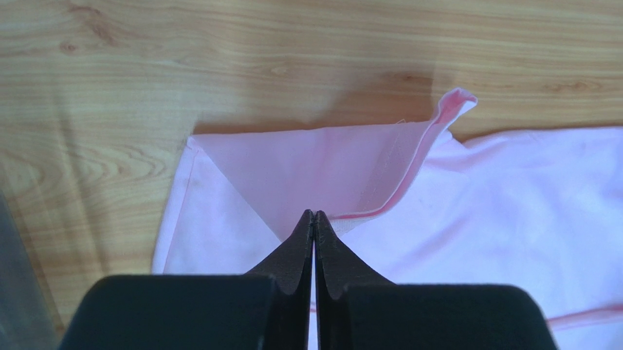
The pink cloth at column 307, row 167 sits 22.2 centimeters from the camera.
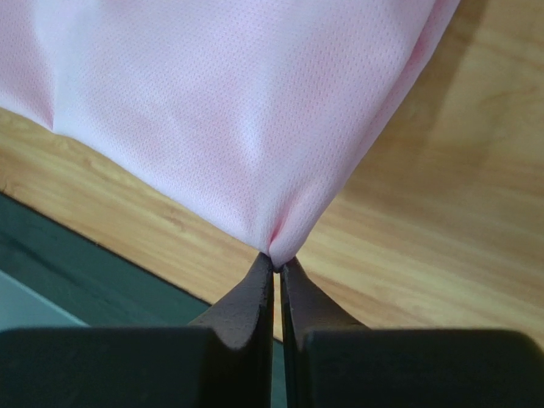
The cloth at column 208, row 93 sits 14.3 centimeters from the camera.
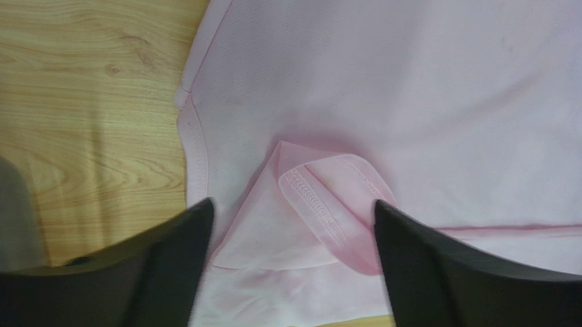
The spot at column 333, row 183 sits 22.8 centimeters from the camera.
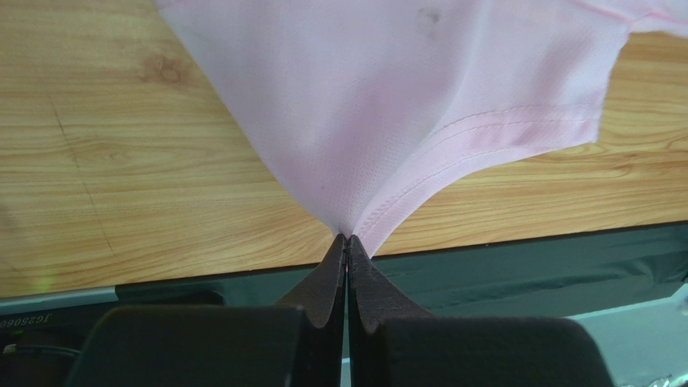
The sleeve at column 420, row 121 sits 15.6 centimeters from the camera.
